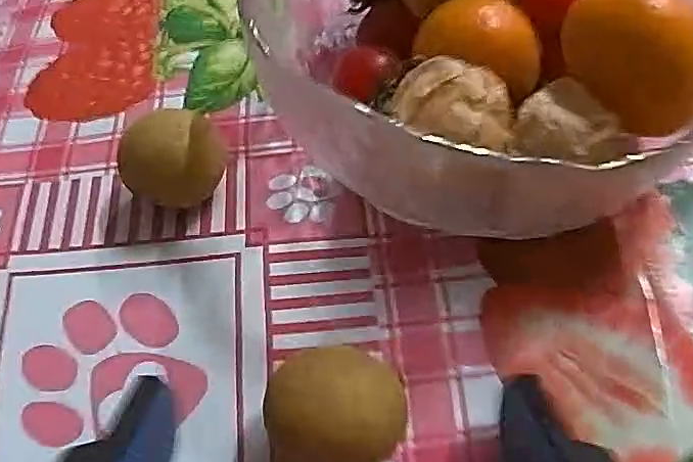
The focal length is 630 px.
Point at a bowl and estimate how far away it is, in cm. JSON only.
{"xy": [309, 83], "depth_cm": 11.5}
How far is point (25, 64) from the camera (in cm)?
19.7
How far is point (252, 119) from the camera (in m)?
0.176
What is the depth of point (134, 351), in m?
0.139
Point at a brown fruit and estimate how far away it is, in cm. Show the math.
Position in the image: (333, 415)
Edge pixels: (266, 428), (408, 406)
Span in pixels = √((408 - 266)² + (428 - 406)²) = 144 px
Physical span ≈ 2.7 cm
Distance from the camera = focal length · physical span / span in pixels = 630 · 2.7 / 144 = 11.8 cm
